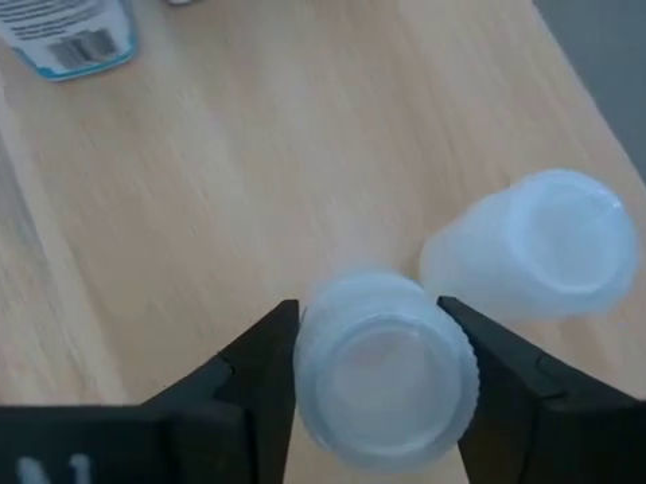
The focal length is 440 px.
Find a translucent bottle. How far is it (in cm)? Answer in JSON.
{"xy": [386, 367], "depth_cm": 7.8}
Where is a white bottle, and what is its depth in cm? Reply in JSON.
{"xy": [72, 35], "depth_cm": 13.8}
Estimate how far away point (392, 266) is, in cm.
14.8
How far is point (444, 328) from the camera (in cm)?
8.0
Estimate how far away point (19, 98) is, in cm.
15.4
